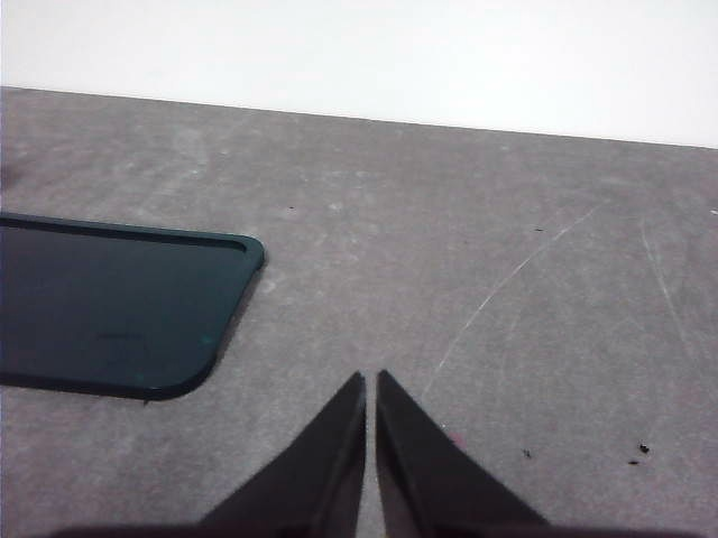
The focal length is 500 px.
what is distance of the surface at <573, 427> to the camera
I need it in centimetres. roughly 26.7 centimetres
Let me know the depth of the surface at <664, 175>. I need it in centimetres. roughly 59.6 centimetres
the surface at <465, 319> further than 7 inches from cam yes
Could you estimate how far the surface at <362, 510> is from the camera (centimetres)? roughly 22.0 centimetres
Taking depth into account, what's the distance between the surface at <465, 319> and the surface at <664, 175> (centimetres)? roughly 40.8 centimetres
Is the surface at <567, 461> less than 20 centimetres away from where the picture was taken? no
